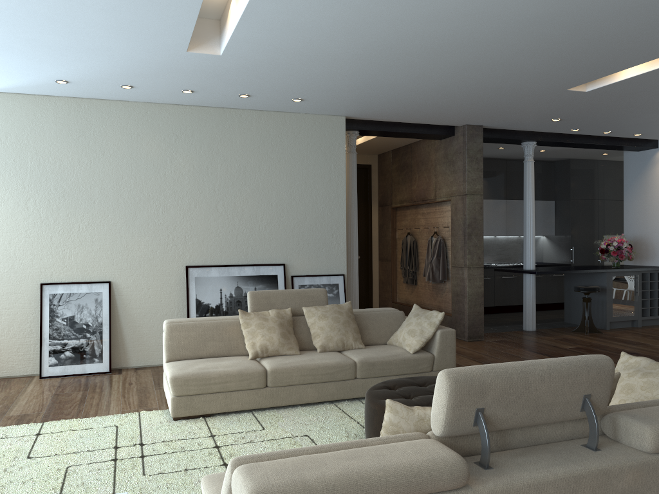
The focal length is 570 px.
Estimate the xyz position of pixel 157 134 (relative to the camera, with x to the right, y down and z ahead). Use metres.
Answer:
(-1.95, -1.28, 6.49)

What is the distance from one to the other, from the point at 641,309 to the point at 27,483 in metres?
8.78

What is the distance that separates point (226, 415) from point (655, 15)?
4379 mm

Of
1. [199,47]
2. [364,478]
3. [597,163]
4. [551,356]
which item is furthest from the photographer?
[597,163]

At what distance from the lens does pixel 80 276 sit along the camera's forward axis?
6231mm

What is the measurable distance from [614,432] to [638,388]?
32.6 inches

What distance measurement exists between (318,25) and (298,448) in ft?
10.5

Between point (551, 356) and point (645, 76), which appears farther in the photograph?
point (551, 356)

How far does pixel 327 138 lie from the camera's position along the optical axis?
717cm

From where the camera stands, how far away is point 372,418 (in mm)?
3754

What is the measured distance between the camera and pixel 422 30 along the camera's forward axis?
430cm

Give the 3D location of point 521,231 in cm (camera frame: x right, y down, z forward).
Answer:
(384, -30, 1141)

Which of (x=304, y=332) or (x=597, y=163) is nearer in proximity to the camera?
(x=304, y=332)

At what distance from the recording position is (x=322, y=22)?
13.5 feet

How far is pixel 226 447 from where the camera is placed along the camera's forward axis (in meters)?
3.89

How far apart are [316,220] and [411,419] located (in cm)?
503

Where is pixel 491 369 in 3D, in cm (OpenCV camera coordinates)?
(61, 46, 213)

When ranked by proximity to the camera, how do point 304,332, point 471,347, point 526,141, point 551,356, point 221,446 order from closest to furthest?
point 221,446 < point 304,332 < point 551,356 < point 471,347 < point 526,141

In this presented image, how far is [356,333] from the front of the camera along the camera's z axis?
17.7 feet

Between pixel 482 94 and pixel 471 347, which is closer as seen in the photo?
pixel 482 94

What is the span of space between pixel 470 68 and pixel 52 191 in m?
4.49

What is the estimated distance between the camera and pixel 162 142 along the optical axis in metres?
6.51

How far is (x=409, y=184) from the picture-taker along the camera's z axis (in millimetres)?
9437
